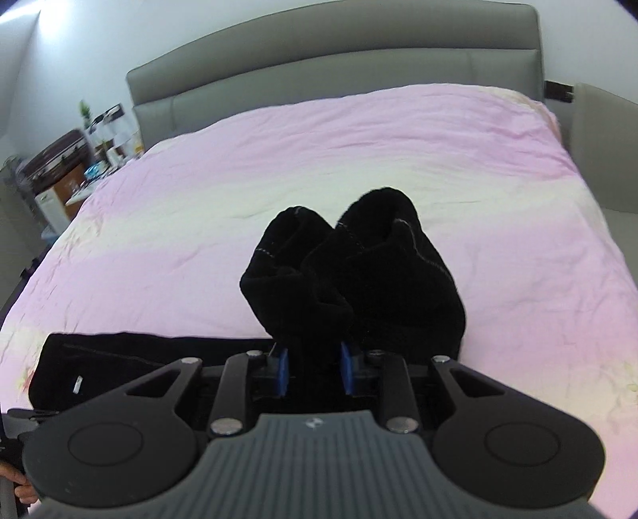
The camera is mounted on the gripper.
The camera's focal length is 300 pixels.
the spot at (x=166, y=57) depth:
1.078 m.
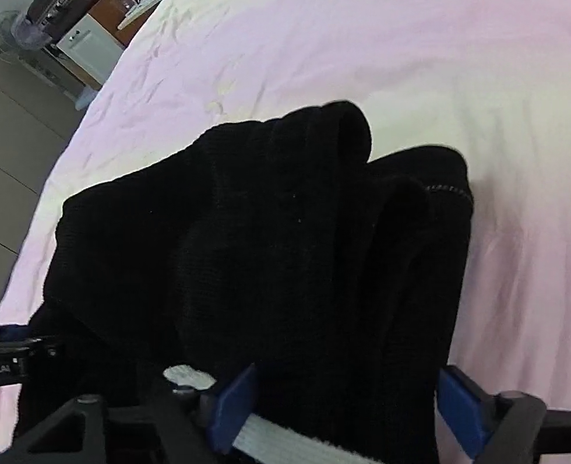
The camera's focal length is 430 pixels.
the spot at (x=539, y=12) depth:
0.280 m.
